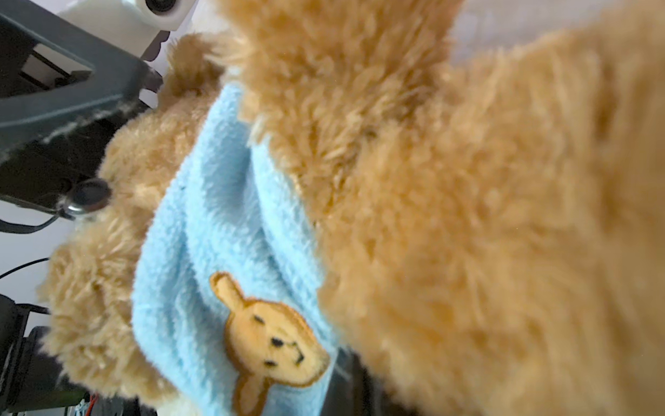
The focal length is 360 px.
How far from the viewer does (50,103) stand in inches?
4.93

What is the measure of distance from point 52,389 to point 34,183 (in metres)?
0.260

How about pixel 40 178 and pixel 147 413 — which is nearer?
pixel 40 178

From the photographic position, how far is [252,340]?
0.104 metres

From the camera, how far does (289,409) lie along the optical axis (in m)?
0.102

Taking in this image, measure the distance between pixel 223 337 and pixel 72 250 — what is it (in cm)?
7.2

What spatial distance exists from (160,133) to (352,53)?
0.112 meters

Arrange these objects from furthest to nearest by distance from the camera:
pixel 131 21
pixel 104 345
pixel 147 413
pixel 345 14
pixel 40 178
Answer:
1. pixel 147 413
2. pixel 131 21
3. pixel 40 178
4. pixel 104 345
5. pixel 345 14

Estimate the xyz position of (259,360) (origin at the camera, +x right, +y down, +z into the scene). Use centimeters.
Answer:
(-1.8, 3.6, 10.4)

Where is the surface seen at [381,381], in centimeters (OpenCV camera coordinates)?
(1.0, 3.2, 7.9)

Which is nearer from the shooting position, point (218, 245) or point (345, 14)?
point (345, 14)

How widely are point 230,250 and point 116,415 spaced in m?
0.301

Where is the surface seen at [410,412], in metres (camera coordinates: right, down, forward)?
(0.015, 0.034, 0.072)

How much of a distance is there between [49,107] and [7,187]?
0.055m

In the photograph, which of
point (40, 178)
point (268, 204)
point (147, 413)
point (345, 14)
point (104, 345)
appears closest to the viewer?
point (345, 14)

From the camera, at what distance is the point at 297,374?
100 millimetres

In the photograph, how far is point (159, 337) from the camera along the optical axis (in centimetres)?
11.2

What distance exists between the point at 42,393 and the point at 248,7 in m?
0.403

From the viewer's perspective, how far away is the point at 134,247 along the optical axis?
0.134 metres

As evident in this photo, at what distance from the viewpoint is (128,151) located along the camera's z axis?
0.492 feet

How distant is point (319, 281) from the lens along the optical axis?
0.090m

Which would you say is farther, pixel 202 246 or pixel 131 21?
pixel 131 21

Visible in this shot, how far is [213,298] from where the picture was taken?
109 mm
